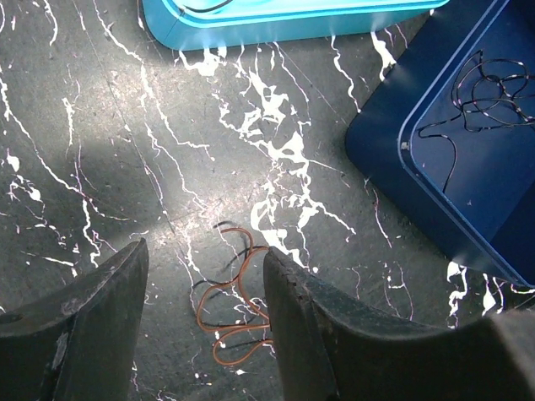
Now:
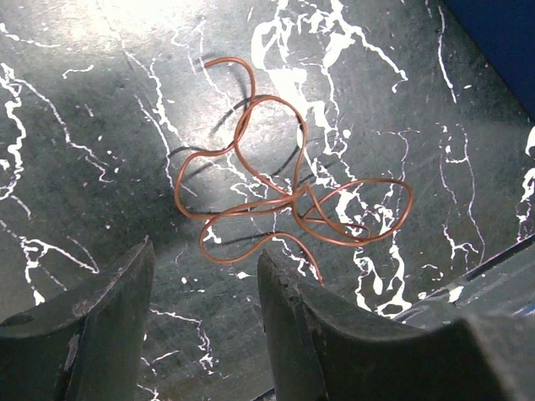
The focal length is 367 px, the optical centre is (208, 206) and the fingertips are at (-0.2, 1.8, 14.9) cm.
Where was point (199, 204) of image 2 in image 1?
[211, 319]
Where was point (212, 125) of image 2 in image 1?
[223, 266]
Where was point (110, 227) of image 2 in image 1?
[148, 335]
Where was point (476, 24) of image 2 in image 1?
[399, 198]
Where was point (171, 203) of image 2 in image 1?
[192, 318]
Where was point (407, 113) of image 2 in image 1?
[357, 255]
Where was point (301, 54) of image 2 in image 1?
[283, 220]
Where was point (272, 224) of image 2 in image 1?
[262, 334]
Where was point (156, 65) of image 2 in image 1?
[188, 229]
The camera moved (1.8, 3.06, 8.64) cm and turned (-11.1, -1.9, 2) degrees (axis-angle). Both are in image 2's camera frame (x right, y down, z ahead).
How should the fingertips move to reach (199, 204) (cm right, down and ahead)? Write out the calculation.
Match in image 1: (211, 319)
Lens distortion: small
Without the rotation = (211, 319) rotated by (11.1, 1.9, -2) degrees = (225, 244)
Parallax in y = 244 − 204 = 40 px
Pixels from centre = 244 − 206 = 38 px
Depth = (focal length × move down − pixels from centre × move ahead) / parallax = (367 × 3.06 − 38 × 8.64) / 40 = (1123.02 − 328.32) / 40 = 794.7 / 40 = 19.9 cm
Right of the camera = (x − centre x) × depth / focal length = (199 − 208) × 19.9 / 367 = -0.5 cm
Down from the camera = (y − centre y) × depth / focal length = (204 − 206) × 19.9 / 367 = -0.1 cm
Offset = (right, down, depth) − fingertips = (-0.5, -0.1, 19.9) − (-0.2, 1.8, 14.9) = (-0.3, -1.9, 5.0) cm
Would closing now pinch that exact spot? no
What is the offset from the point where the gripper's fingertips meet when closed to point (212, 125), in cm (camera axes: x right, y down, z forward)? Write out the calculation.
Match in image 1: (223, 266)
Lens distortion: small
Without the rotation = (223, 266) rotated by (11.1, 1.9, -2) degrees = (236, 194)
Parallax in y = 194 − 125 = 69 px
Pixels from centre = 194 − 206 = -12 px
Depth = (focal length × move down − pixels from centre × move ahead) / parallax = (367 × 3.06 − (-12) × 8.64) / 69 = (1123.02 − (-103.68)) / 69 = 1226.7 / 69 = 17.8 cm
Right of the camera = (x − centre x) × depth / focal length = (212 − 208) × 17.8 / 367 = 0.2 cm
Down from the camera = (y − centre y) × depth / focal length = (125 − 206) × 17.8 / 367 = -3.9 cm
Offset = (right, down, depth) − fingertips = (0.2, -3.9, 17.8) − (-0.2, 1.8, 14.9) = (0.4, -5.7, 2.9) cm
Would closing now pinch that exact spot? no
